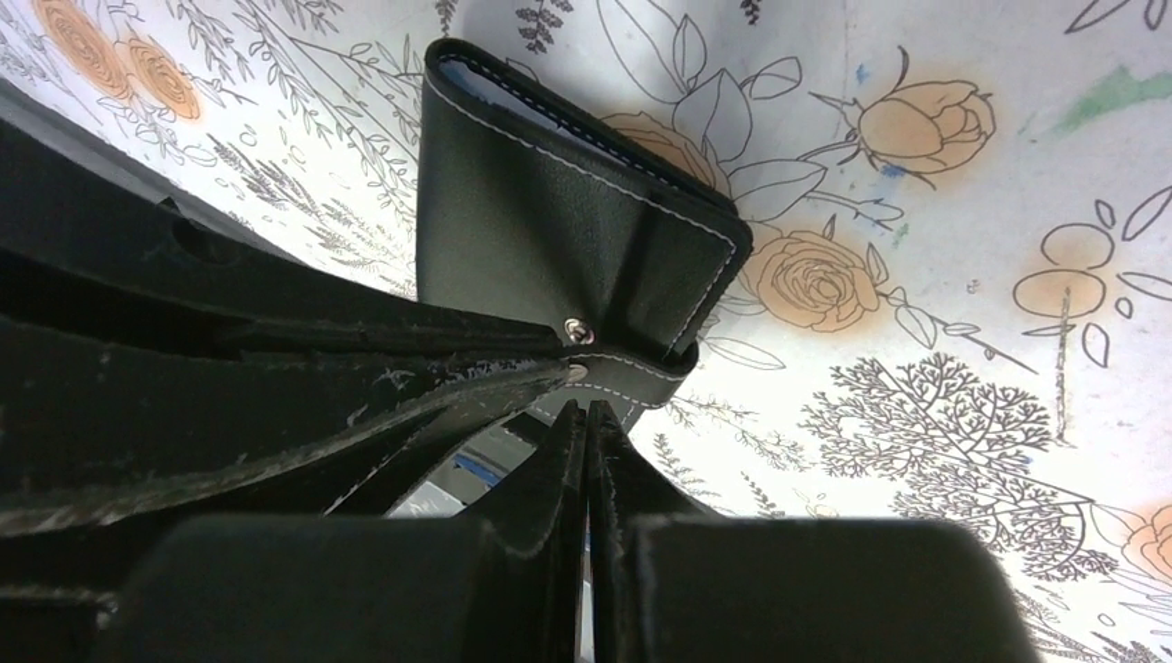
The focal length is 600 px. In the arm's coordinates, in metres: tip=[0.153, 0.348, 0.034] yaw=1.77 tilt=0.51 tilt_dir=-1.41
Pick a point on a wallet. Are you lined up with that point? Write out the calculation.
Wallet: at (579, 241)
Where the gripper would land: (609, 381)
Gap right in the picture: about -0.011 m
Gap up in the picture: about 0.039 m
Picture right, in the arm's axes = (cos(yaw), sin(yaw)) = (cos(1.77), sin(1.77)) = (-0.198, 0.980)
Picture up, in the arm's axes = (-sin(yaw), cos(yaw)) = (-0.980, -0.198)
Move = gap right * picture right + gap up * picture up = -0.011 * (-0.198, 0.980) + 0.039 * (-0.980, -0.198) = (-0.036, -0.019) m
New position = tip + move = (0.153, 0.348) + (-0.036, -0.019) = (0.117, 0.329) m
Length of the move = sqrt((-0.036)^2 + (-0.019)^2) = 0.041 m
Lined up (within 0.02 m)? 0.041 >= 0.02, so no
